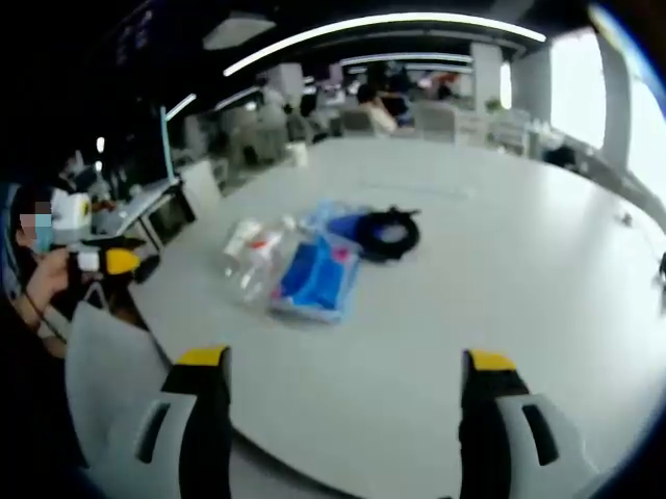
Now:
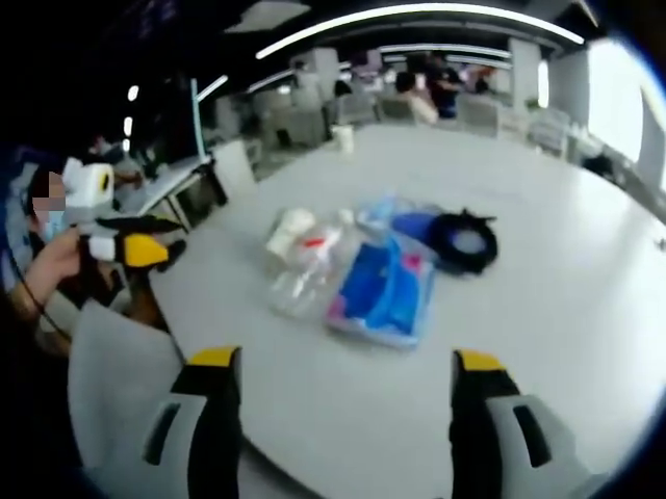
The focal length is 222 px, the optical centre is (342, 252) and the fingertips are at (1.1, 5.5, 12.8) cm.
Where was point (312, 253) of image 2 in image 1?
[257, 252]
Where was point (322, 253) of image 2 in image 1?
[265, 252]
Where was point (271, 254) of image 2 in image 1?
[227, 257]
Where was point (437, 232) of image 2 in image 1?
[363, 228]
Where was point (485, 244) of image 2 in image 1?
[407, 234]
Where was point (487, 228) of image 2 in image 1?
[411, 220]
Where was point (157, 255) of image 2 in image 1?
[132, 262]
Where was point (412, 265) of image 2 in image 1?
[340, 257]
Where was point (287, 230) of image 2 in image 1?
[240, 236]
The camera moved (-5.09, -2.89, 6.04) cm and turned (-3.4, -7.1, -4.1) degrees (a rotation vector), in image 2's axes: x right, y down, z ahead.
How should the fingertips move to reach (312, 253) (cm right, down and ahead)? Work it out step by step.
Same point in image 1: (257, 252)
Lens distortion: too large to triangulate
Estimated depth ≈ 26.5 cm
Right of the camera = (x − centre x) × depth ÷ focal length = (312 − 342) × 26.5 ÷ 222 = -3.6 cm
Down from the camera = (y − centre y) × depth ÷ focal length = (253 − 252) × 26.5 ÷ 222 = 0.1 cm
Offset = (right, down, depth) − fingertips = (-3.6, 0.1, 26.5) − (1.1, 5.5, 12.8) = (-4.7, -5.4, 13.7) cm
Would closing now pinch that exact spot? no
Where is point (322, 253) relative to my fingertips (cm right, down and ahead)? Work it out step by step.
Same point in image 1: (265, 252)
Lens distortion: too large to triangulate
Estimated depth ≈ 27.1 cm
Right of the camera = (x − centre x) × depth ÷ focal length = (322 − 342) × 27.1 ÷ 222 = -2.4 cm
Down from the camera = (y − centre y) × depth ÷ focal length = (253 − 252) × 27.1 ÷ 222 = 0.1 cm
Offset = (right, down, depth) − fingertips = (-2.4, 0.1, 27.1) − (1.1, 5.5, 12.8) = (-3.5, -5.4, 14.3) cm
Would closing now pinch that exact spot? no
